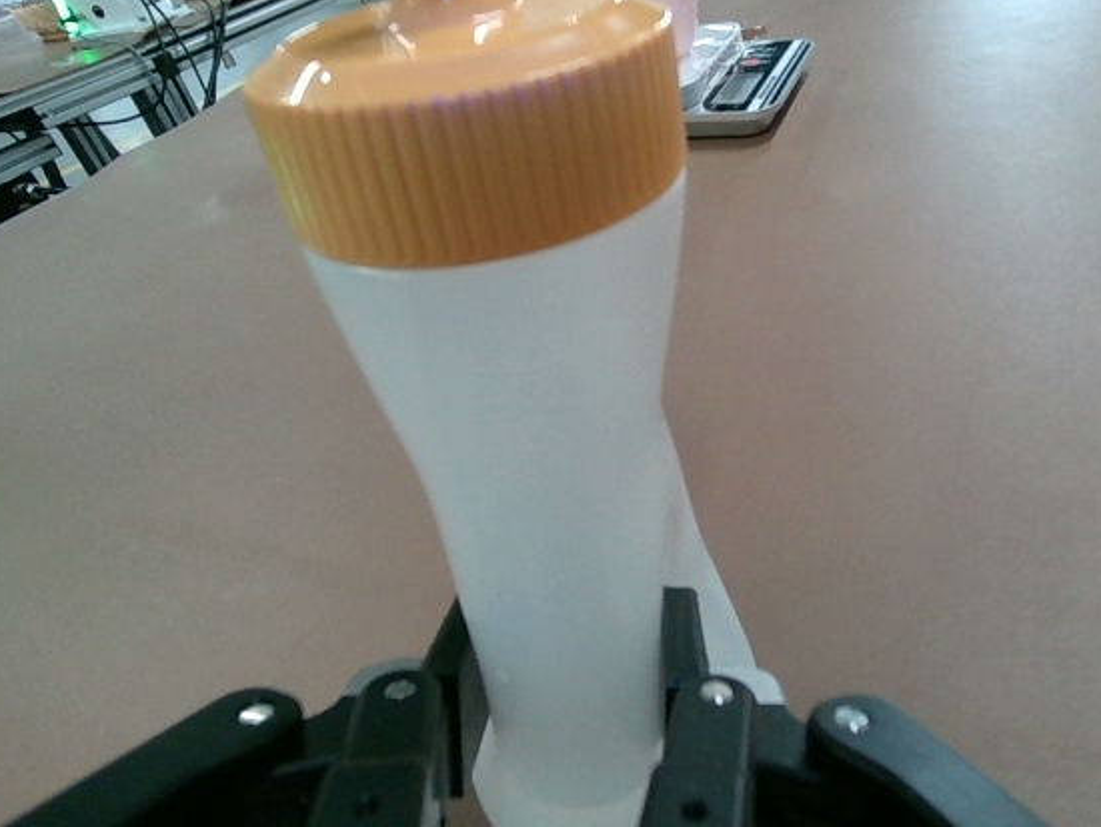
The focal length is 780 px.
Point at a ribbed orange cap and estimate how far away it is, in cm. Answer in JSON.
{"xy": [475, 117], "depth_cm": 6.9}
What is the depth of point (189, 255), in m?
0.506
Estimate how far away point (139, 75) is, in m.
1.342
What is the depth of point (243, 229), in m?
0.528
